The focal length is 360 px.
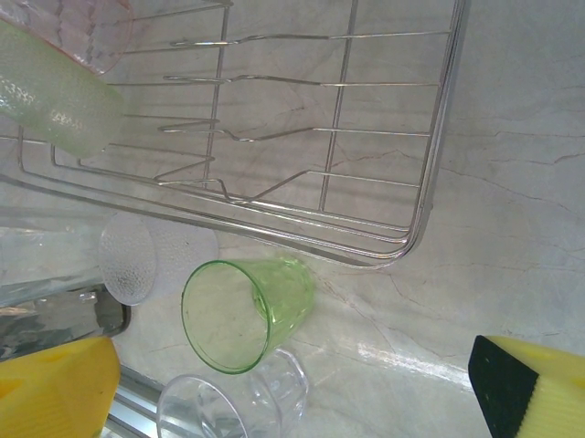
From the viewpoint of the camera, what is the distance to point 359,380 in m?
0.266

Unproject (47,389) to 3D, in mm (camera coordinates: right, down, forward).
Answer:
(-46, 33, 68)

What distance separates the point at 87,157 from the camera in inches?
13.87

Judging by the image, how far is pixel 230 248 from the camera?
0.323m

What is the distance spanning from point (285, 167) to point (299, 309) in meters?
0.113

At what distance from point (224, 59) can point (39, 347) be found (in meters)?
0.302

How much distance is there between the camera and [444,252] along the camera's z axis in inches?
9.21

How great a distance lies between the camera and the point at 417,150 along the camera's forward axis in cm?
24.0

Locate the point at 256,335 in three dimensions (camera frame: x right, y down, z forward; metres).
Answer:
(-0.025, 0.091, 0.282)

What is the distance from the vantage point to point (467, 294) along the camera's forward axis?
0.228 meters

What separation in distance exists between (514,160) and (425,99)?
67mm

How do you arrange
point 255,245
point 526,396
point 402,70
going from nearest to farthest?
point 526,396, point 402,70, point 255,245

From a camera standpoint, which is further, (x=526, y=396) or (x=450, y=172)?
(x=450, y=172)

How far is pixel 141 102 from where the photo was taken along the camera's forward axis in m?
0.378

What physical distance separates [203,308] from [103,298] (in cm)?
18.1

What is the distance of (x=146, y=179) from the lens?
375mm

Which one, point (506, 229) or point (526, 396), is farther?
point (506, 229)

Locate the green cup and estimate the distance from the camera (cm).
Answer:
(247,315), 29.6 cm
